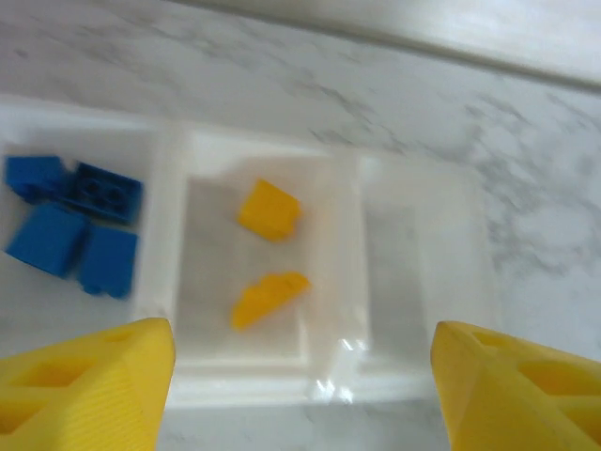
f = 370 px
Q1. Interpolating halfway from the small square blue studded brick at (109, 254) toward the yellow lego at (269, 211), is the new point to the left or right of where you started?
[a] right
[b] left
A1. a

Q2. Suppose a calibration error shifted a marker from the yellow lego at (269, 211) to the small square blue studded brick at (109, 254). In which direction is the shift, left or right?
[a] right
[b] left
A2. b

